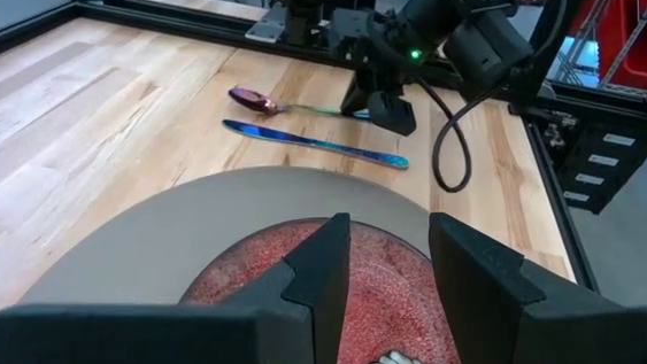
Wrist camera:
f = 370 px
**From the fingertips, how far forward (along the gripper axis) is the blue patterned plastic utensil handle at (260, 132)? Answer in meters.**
0.333 m.

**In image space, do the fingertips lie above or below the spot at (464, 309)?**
Above.

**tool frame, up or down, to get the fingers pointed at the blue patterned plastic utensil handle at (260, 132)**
Down.

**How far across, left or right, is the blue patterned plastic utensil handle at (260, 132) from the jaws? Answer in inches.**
Left 5.0 in.

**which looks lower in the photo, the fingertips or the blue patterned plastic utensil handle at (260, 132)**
The fingertips.

